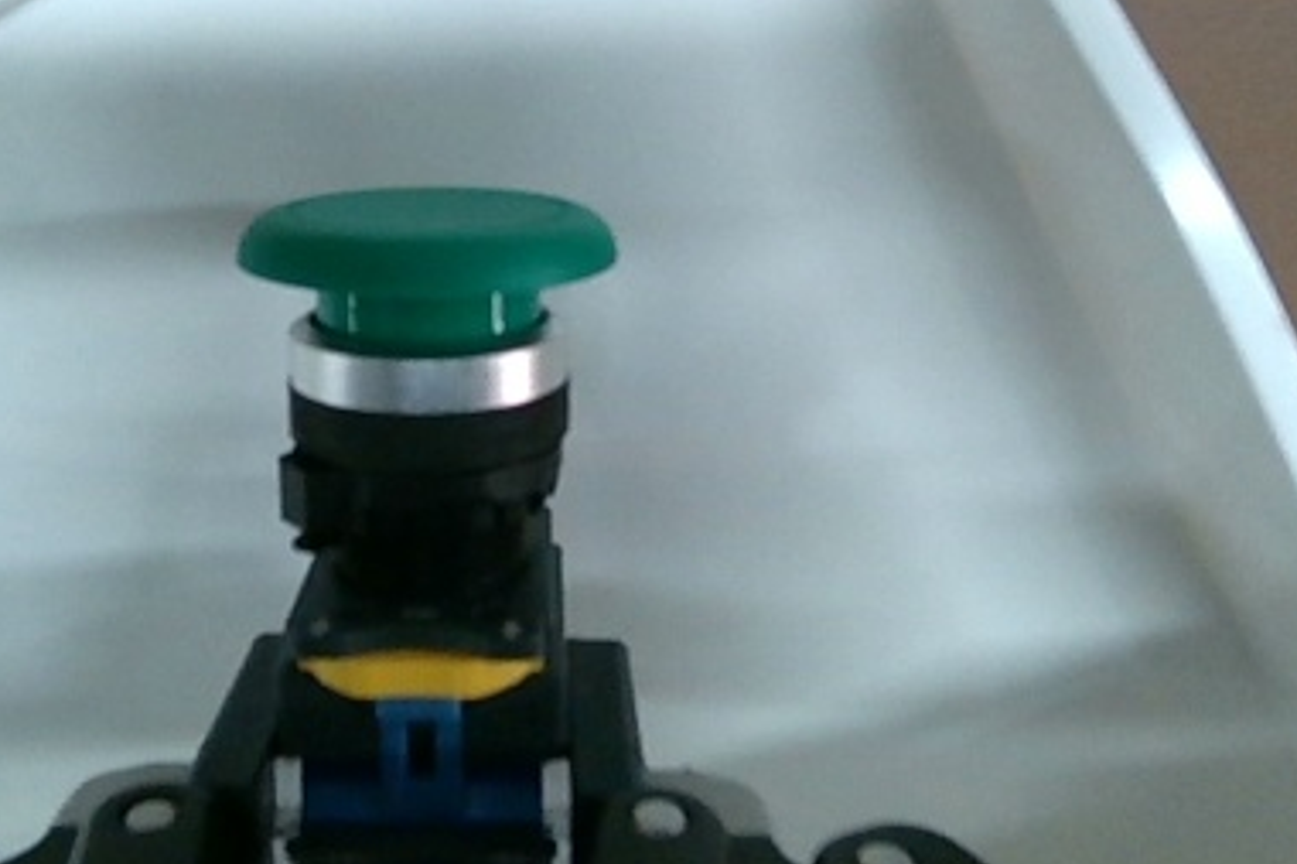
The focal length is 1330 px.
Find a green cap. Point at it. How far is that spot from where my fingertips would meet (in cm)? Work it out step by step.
Where the fingertips would meet: pixel (447, 721), depth ≈ 16.4 cm
Green cap: pixel (424, 271), depth ≈ 13.4 cm
Ahead = object depth − fingertip depth = 13.4 − 16.4 = -3.0 cm
Right of the fingertips ≈ 0.0 cm
Down from the fingertips ≈ -5.7 cm
Straight-line distance = √(ahead² + right² + down²) = √((-3.0)² + 0.0² + (-5.7)²) = 6.4 cm
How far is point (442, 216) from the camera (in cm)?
14.7
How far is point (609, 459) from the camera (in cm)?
24.4
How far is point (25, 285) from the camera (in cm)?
23.4
